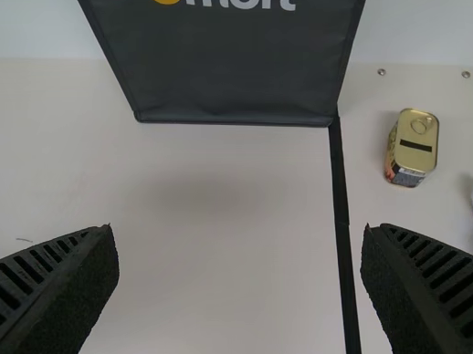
the golden can seen at (412, 150) span across	2.4 in
distance from the black strip seen at (339, 175) to the golden can seen at (412, 150)	3.9 in
lens-to-black strip seen at (339, 175) distance	19.8 in
